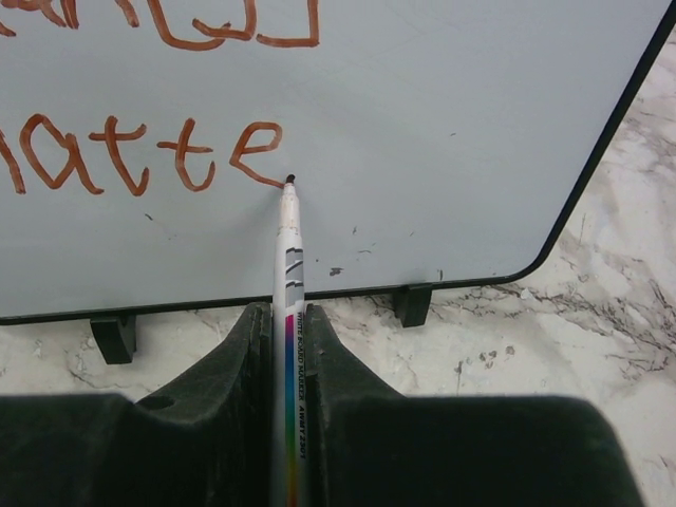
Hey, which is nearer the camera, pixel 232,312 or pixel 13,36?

pixel 13,36

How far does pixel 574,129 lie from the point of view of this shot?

0.196 meters

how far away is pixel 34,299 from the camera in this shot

0.205 meters

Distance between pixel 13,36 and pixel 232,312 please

0.164 meters

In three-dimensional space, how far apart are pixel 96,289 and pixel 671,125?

0.397 meters

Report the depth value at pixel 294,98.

0.164 meters

